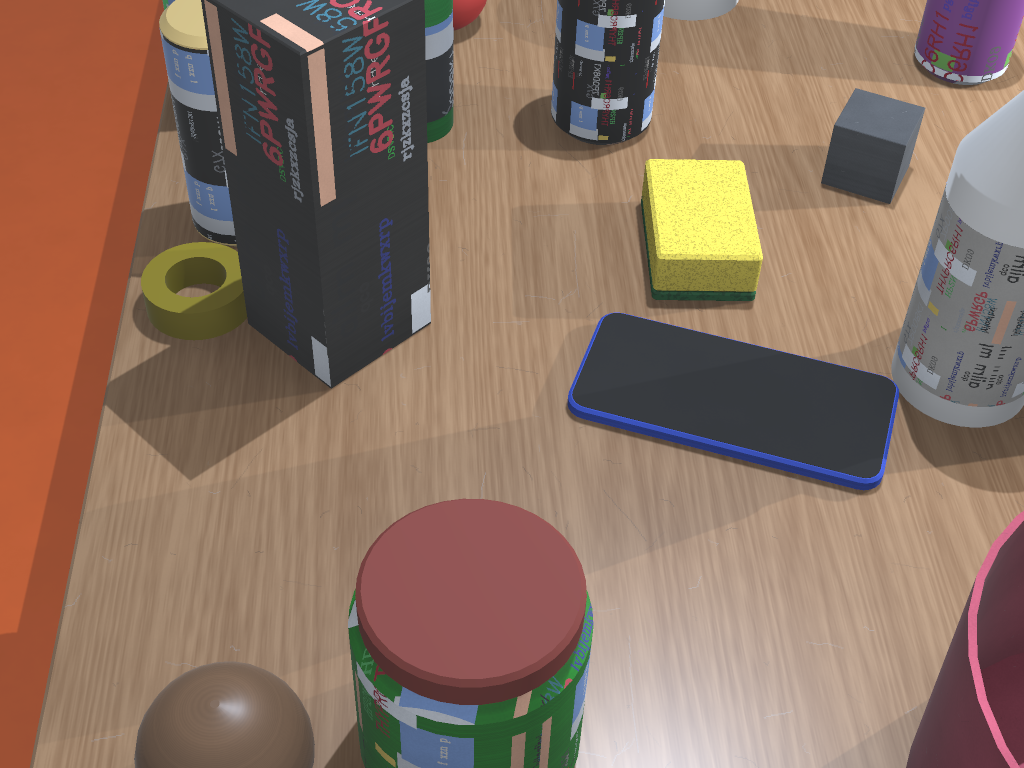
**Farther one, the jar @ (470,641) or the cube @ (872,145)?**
The cube, I'd say.

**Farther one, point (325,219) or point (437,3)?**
Point (437,3), I'd say.

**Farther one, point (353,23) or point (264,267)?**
Point (264,267), I'd say.

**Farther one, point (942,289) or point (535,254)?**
Point (535,254), I'd say.

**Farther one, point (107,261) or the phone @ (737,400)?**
Point (107,261), I'd say.

